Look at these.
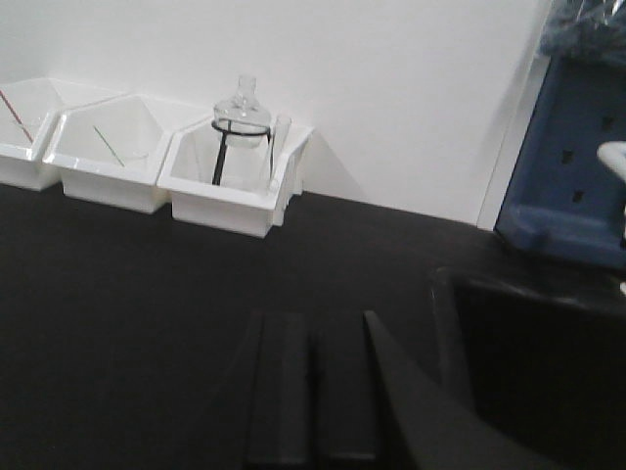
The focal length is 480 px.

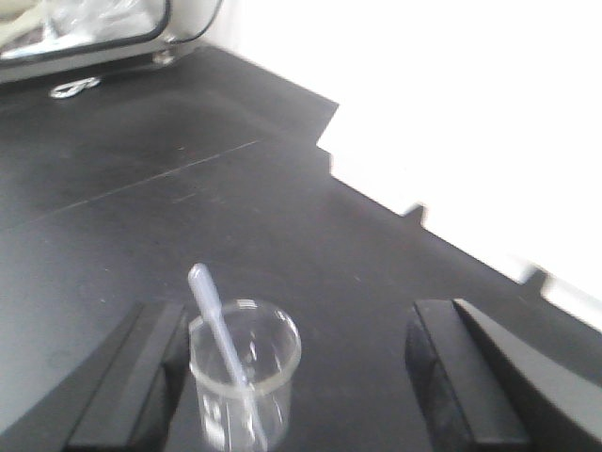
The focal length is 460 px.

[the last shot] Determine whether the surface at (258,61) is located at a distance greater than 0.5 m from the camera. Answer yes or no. yes
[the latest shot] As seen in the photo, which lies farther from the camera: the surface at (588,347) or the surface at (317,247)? the surface at (317,247)
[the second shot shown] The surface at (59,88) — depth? 0.819 m
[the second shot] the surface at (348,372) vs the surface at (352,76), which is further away the surface at (352,76)
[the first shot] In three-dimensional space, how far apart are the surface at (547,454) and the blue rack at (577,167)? 0.458 m
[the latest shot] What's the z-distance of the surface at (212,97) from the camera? 0.874 m
